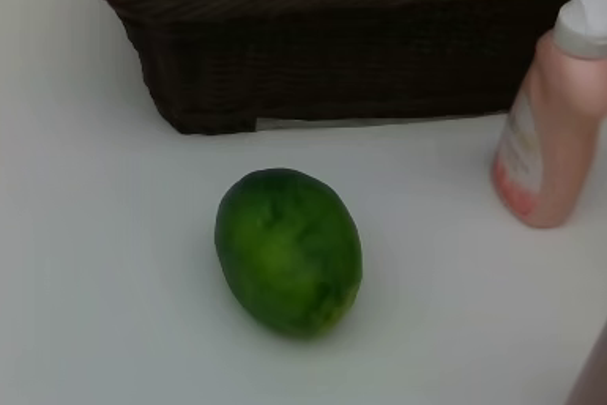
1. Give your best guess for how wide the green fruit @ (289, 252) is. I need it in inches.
About 2.5 in.
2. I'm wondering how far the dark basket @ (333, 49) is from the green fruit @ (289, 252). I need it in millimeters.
About 129 mm.
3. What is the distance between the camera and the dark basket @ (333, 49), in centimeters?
About 48.4 cm.
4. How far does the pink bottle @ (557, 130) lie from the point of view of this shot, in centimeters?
About 44.5 cm.
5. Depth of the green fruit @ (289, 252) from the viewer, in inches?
About 16.5 in.
